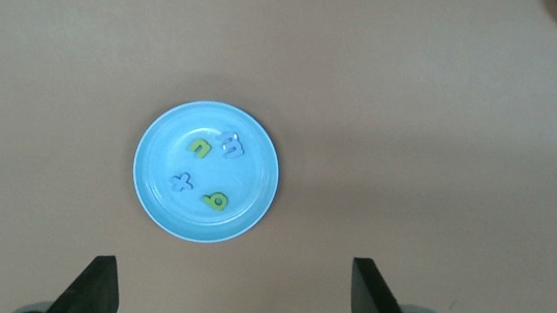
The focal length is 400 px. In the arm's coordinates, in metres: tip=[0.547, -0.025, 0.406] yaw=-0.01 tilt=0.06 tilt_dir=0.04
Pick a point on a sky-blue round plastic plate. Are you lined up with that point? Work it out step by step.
Sky-blue round plastic plate: pixel (207, 166)
Spot straight below the gripper: (236, 149)
Offset right in the image ≈ -0.043 m
Offset up in the image ≈ -0.024 m
Image right, in the arm's axes = (cos(yaw), sin(yaw)) = (cos(-0.01), sin(-0.01)) = (1.000, -0.010)
Image up, in the arm's axes = (-sin(yaw), cos(yaw)) = (0.010, 1.000)
Move = offset right * image right + offset up * image up = -0.043 * (1.000, -0.010) + (-0.024) * (0.010, 1.000) = (-0.043, -0.024) m
New position = tip + move = (0.547, -0.025) + (-0.043, -0.024) = (0.504, -0.049) m
Distance to move = sqrt((-0.043)^2 + (-0.024)^2) = 0.049 m
Lined up (within 0.02 m)? 0.049 >= 0.02, so no
